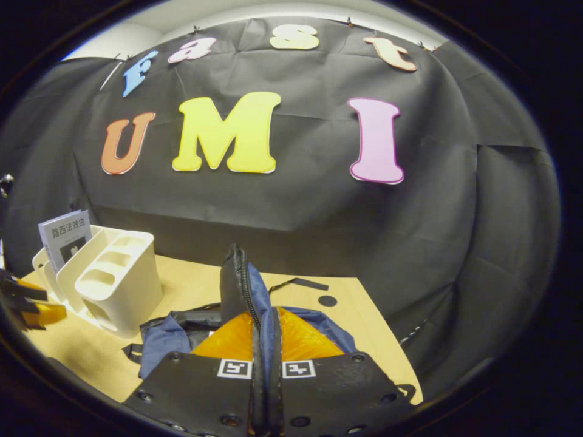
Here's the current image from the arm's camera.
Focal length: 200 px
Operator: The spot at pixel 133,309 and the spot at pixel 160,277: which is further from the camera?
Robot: The spot at pixel 160,277.
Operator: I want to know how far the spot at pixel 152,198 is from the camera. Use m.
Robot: 0.580 metres.
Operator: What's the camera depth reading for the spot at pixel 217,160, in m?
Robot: 0.555 metres.
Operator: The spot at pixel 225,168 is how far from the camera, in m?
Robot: 0.557 metres.
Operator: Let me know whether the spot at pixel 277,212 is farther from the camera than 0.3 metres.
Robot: Yes.
